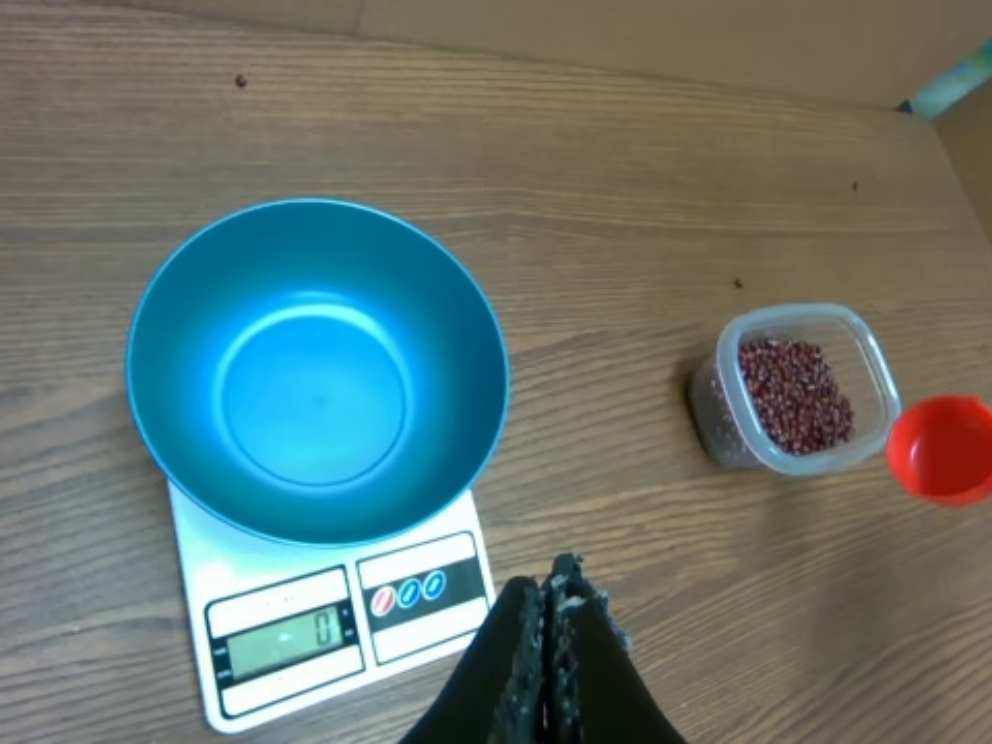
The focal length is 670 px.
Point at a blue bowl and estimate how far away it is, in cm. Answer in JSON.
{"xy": [319, 368], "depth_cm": 36.3}
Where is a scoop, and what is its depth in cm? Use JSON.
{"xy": [953, 463], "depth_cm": 39.7}
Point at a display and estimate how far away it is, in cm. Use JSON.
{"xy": [288, 641], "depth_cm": 33.1}
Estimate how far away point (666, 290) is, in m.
0.551
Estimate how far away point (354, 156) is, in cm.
46.4
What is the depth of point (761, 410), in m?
0.485
